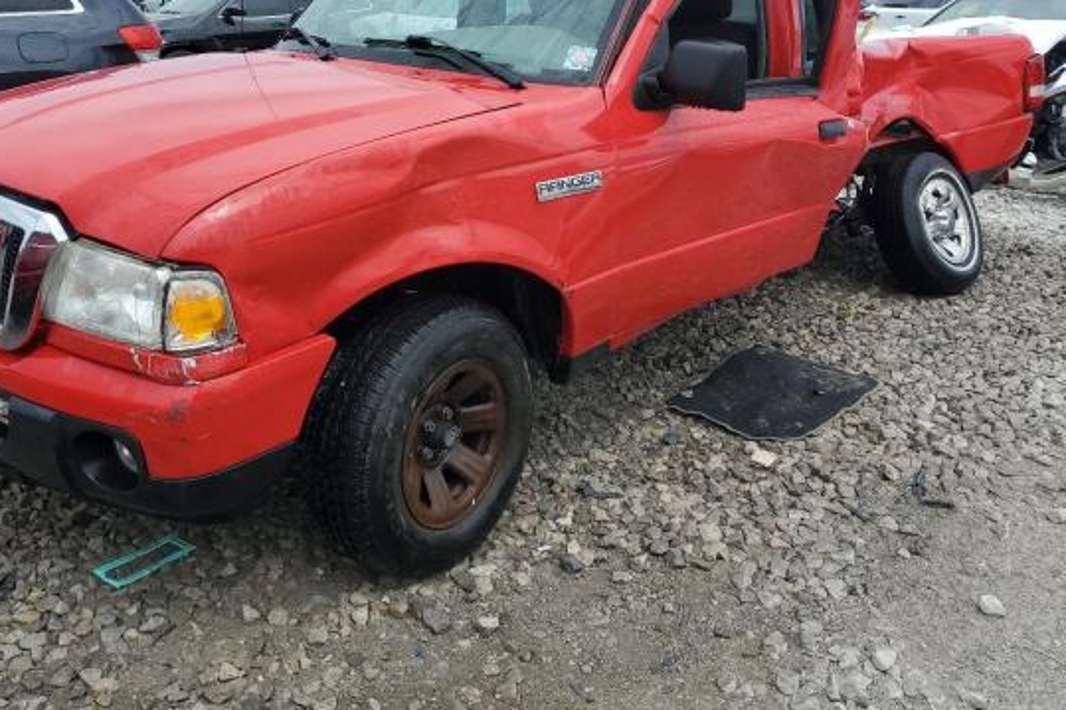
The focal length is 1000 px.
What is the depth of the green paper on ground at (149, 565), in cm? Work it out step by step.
Opposite edges: (98, 582), (189, 543)
True span ≈ 27.9 cm
Apparent span = √((189 - 98)² + (582 - 543)²) = 99 px
Distance from the camera = focal length × true span / apparent span = 1000 × 27.9 / 99 = 281.8 cm
